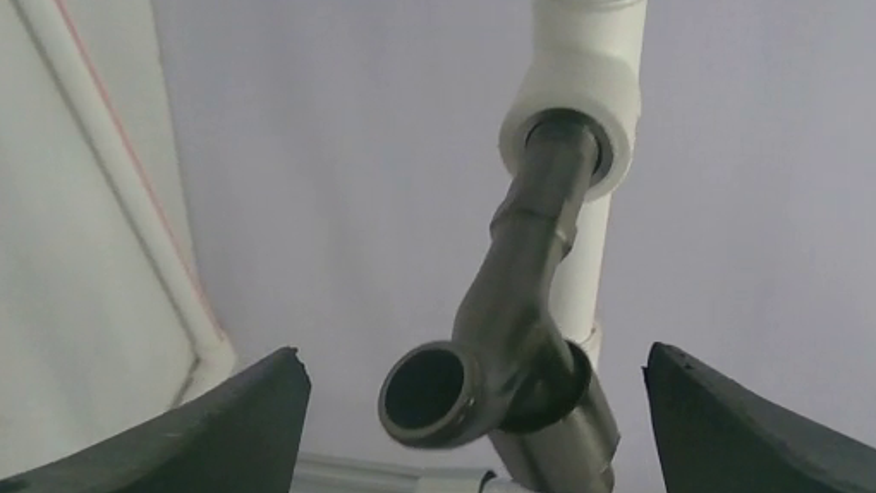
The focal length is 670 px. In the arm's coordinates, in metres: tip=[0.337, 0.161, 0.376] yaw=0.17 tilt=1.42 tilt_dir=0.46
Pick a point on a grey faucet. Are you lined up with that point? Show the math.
Grey faucet: at (516, 308)
Spot straight below the gripper: (475, 360)
Gap right in the picture ≈ -0.001 m
Gap up in the picture ≈ 0.016 m
Picture right, in the arm's axes = (cos(yaw), sin(yaw)) = (cos(0.17), sin(0.17)) = (0.986, 0.169)
Picture up, in the arm's axes = (-sin(yaw), cos(yaw)) = (-0.169, 0.986)
Move = gap right × picture right + gap up × picture up = -0.001 × (0.986, 0.169) + 0.016 × (-0.169, 0.986) = (-0.004, 0.016) m
New position = tip + move = (0.337, 0.161) + (-0.004, 0.016) = (0.333, 0.177) m
Distance to move = √((-0.004)² + 0.016²) = 0.016 m
Lined up (within 0.02 m)? 0.016 < 0.02, so yes
